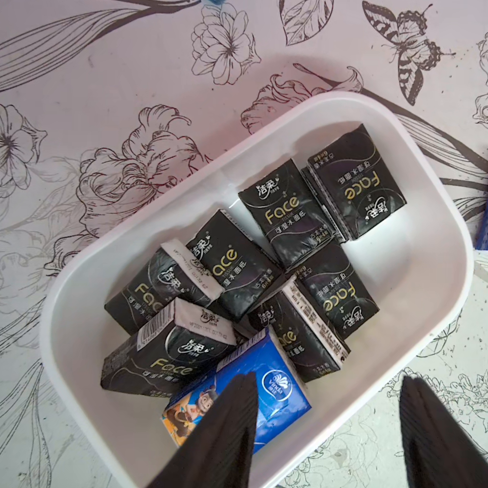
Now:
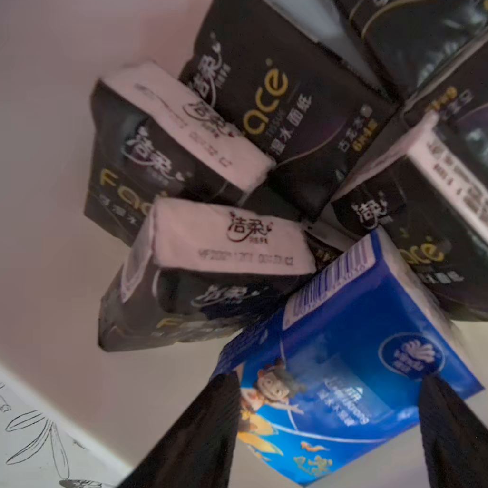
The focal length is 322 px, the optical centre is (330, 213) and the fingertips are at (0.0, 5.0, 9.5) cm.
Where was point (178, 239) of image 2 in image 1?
[183, 315]
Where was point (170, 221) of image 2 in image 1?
[180, 307]
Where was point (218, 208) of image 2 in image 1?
[197, 306]
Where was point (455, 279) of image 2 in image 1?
[301, 350]
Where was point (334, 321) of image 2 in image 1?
[243, 363]
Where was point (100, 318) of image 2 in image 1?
[104, 369]
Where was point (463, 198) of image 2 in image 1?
[303, 310]
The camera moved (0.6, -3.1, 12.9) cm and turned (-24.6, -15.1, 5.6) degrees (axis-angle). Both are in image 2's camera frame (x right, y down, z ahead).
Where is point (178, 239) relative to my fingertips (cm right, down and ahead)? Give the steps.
Same point in image 1: (183, 315)
Lens distortion: small
With the camera's turn undone = (183, 315) rotated by (24.6, 15.1, -5.6) degrees = (284, 179)
Parallax in x = 284 − 178 = 106 px
Pixels from centre = 284 − 330 = -46 px
Depth = (focal length × move right − pixels from centre × move ahead) ÷ parallax = (322 × 0.6 − (-46) × 12.9) ÷ 106 = (193.2 − (-593.4)) ÷ 106 = 786.6 ÷ 106 = 7.4 cm
Right of the camera = (x − centre x) × depth ÷ focal length = (178 − 330) × 7.4 ÷ 322 = -3.5 cm
Down from the camera = (y − centre y) × depth ÷ focal length = (239 − 213) × 7.4 ÷ 322 = 0.6 cm
From the fingertips = (right, down, depth) − fingertips = (-3.5, 0.6, 7.4) − (0.0, 5.0, 9.5) = (-3.5, -4.4, -2.1) cm
Between the fingers? no
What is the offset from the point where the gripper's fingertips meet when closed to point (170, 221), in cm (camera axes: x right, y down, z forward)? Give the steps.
Same point in image 1: (180, 307)
Lens distortion: small
With the camera's turn undone = (180, 307) rotated by (24.6, 15.1, -5.6) degrees = (280, 172)
Parallax in x = 280 − 170 = 110 px
Pixels from centre = 280 − 330 = -50 px
Depth = (focal length × move right − pixels from centre × move ahead) ÷ parallax = (322 × 0.6 − (-50) × 12.9) ÷ 110 = (193.2 − (-645)) ÷ 110 = 838.2 ÷ 110 = 7.6 cm
Right of the camera = (x − centre x) × depth ÷ focal length = (170 − 330) × 7.6 ÷ 322 = -3.8 cm
Down from the camera = (y − centre y) × depth ÷ focal length = (221 − 213) × 7.6 ÷ 322 = 0.2 cm
From the fingertips = (right, down, depth) − fingertips = (-3.8, 0.2, 7.6) − (0.0, 5.0, 9.5) = (-3.8, -4.8, -1.9) cm
Between the fingers? no
